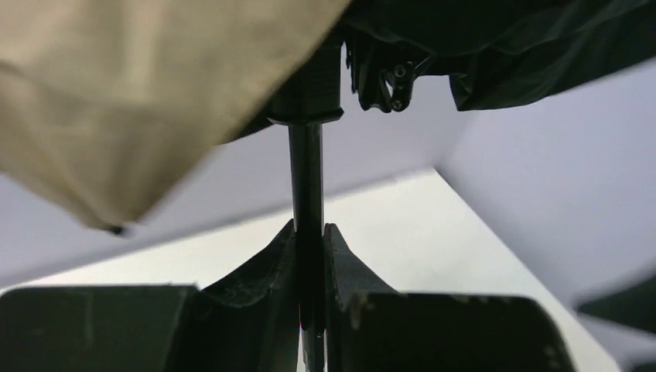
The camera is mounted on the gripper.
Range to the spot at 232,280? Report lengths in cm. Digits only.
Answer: 8.2
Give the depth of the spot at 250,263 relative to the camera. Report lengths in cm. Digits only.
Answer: 9.4
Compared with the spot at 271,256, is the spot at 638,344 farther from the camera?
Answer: Yep
